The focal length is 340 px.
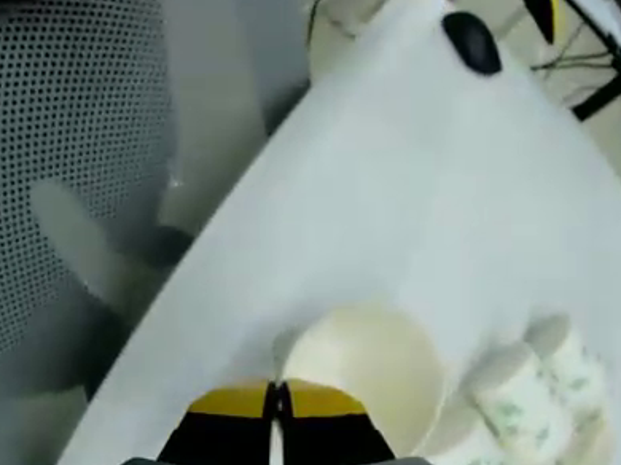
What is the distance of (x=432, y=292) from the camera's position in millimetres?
224

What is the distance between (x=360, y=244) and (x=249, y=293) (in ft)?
0.256

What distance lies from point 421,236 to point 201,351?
0.538 ft

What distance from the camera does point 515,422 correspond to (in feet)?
0.540

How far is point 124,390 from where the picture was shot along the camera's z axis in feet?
0.504

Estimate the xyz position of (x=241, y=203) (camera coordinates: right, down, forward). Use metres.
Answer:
(-0.042, -0.018, 0.203)

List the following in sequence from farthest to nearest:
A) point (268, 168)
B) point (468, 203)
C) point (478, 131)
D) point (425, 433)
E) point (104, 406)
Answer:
point (478, 131), point (468, 203), point (268, 168), point (104, 406), point (425, 433)

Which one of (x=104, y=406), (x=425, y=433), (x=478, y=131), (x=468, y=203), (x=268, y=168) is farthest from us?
(x=478, y=131)

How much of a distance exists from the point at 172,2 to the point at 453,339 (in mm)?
266

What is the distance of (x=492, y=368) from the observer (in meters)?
0.201

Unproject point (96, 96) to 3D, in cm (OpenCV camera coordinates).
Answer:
(-9.2, -6.1, 11.7)

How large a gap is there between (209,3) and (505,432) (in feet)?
1.008

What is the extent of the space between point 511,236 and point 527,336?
0.089 m

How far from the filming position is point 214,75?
0.558ft

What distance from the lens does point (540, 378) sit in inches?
6.77

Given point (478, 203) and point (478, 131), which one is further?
point (478, 131)

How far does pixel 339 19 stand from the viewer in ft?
4.145

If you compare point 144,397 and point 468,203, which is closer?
point 144,397

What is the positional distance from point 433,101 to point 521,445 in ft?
0.938

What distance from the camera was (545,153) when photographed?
0.319m

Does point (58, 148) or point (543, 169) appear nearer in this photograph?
point (58, 148)

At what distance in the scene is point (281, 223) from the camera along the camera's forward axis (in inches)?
8.12

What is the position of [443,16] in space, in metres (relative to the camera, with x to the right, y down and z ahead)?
(0.171, -0.261, 0.329)
